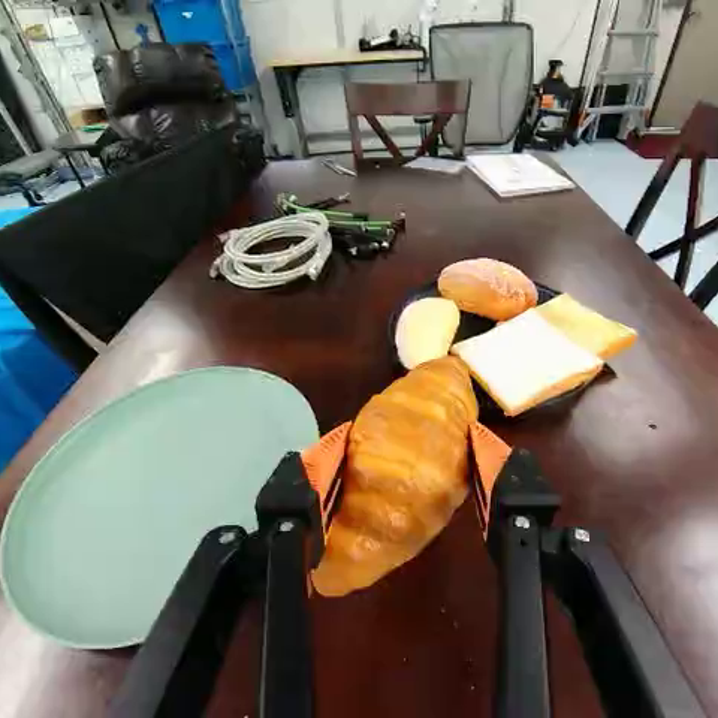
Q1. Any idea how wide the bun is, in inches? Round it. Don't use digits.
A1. three inches

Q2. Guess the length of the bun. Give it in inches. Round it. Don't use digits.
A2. five inches

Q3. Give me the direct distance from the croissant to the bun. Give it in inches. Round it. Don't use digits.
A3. thirteen inches

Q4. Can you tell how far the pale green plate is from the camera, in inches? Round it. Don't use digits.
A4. twelve inches

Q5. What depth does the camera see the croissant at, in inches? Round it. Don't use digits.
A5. six inches

